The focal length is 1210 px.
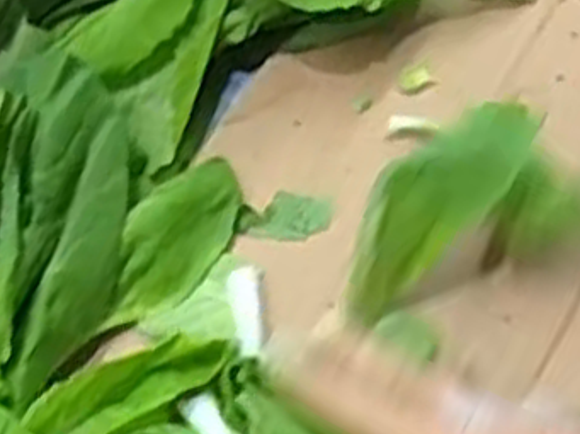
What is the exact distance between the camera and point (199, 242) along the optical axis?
0.47 meters

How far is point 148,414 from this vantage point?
412 mm

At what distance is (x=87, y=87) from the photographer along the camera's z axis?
1.457 ft

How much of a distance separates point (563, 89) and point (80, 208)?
0.663 ft

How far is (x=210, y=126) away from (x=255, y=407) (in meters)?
0.14

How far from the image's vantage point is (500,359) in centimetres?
43.4

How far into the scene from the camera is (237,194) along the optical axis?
475 mm

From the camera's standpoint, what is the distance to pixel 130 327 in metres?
0.45

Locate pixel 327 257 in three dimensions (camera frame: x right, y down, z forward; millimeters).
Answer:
(15, 16, 468)

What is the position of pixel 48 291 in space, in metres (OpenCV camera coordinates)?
(-0.086, 0.027, 0.436)

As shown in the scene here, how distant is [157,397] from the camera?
0.41 meters

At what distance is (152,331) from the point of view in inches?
17.92

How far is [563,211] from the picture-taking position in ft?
1.45

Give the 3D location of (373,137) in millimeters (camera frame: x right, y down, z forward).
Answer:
(34, -32, 487)

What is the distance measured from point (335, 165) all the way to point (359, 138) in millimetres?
15

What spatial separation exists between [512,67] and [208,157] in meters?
0.13

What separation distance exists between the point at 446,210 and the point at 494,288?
5.8 cm
